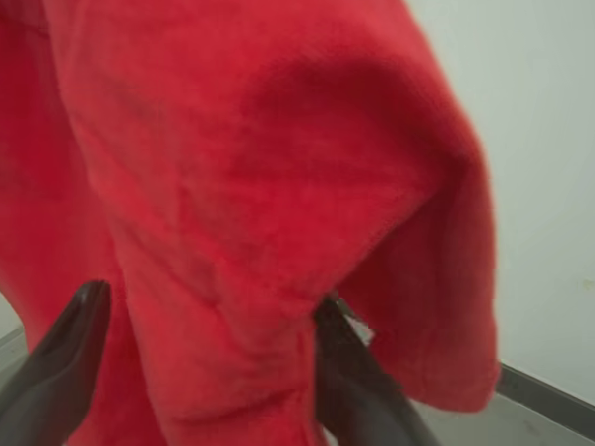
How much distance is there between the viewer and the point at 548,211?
52.5 cm

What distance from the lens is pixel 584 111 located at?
0.468 m

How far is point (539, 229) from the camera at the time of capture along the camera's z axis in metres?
0.538

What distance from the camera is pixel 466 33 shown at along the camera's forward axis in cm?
50.7

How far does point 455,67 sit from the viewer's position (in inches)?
20.65

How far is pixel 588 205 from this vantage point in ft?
1.632

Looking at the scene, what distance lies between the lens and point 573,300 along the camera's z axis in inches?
21.46

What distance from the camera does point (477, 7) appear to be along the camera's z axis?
1.606 ft
